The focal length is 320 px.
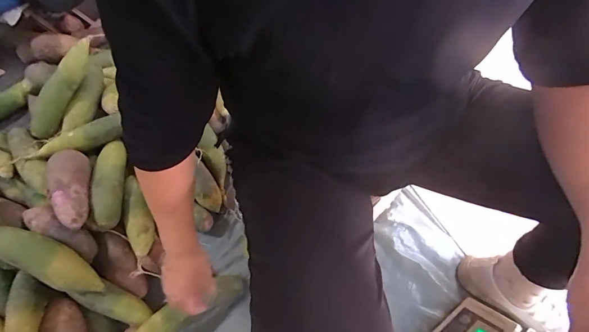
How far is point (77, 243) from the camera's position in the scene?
59.5 cm

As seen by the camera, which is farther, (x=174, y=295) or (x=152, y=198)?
(x=174, y=295)

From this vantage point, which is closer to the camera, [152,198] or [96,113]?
[152,198]

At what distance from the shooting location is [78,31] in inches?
41.43

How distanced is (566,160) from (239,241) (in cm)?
58.6

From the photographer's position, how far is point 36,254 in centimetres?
53.1

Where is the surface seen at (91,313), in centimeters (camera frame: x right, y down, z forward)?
(-37.8, 27.4, 60.0)

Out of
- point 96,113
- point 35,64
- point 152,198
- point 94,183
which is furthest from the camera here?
point 35,64

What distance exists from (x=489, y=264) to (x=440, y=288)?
0.105 m

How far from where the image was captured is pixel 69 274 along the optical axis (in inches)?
21.52

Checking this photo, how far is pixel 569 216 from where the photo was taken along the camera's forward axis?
43.7cm

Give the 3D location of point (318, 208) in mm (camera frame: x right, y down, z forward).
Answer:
(24, 43, 329)

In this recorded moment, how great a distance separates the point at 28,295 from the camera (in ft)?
1.766

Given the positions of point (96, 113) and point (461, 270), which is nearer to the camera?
point (461, 270)

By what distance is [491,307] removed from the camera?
1.987 feet

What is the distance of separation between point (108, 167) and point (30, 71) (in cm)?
49.0

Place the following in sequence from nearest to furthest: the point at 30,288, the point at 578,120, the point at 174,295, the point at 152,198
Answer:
the point at 578,120 → the point at 152,198 → the point at 174,295 → the point at 30,288

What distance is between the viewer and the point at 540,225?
0.470 meters

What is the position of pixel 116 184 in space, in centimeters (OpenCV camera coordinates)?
(-35.8, 3.8, 64.7)

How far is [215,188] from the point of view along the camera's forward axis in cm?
72.2

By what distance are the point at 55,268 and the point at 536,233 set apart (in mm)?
760

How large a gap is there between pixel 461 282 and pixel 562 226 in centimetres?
26.4

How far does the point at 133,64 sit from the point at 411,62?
0.775 feet
